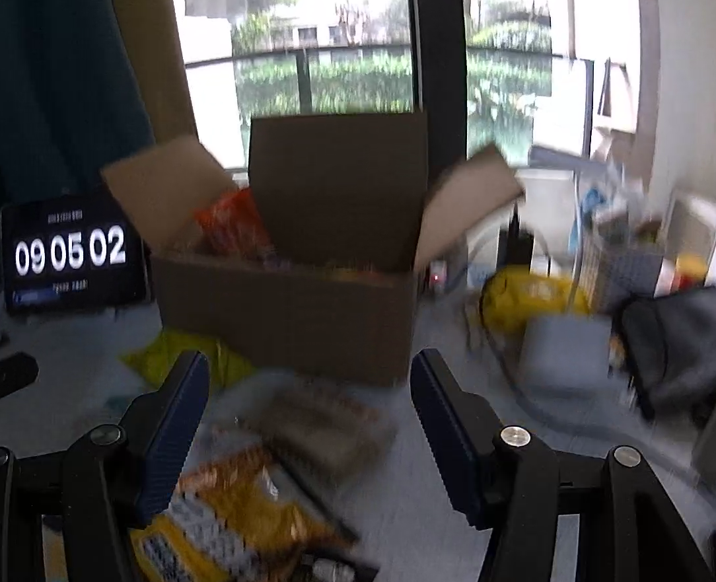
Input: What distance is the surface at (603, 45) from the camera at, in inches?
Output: 61.9 in.
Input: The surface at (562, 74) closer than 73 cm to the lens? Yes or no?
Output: No.
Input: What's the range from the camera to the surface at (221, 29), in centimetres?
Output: 161.1 cm.
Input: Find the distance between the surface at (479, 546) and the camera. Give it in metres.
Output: 0.251 m.
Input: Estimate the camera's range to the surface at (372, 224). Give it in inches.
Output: 22.1 in.
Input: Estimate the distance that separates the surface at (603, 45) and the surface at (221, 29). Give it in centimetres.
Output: 200.4 cm.
